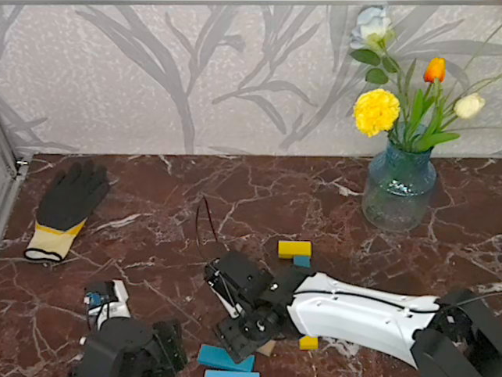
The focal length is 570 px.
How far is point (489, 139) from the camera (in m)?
1.248
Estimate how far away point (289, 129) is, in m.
1.226
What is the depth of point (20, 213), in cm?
114.8
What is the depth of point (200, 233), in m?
1.116
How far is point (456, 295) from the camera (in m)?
0.570
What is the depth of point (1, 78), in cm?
111.7
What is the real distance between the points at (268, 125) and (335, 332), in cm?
65.0
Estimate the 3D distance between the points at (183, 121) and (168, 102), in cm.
5.7
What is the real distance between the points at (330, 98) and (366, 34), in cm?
21.6
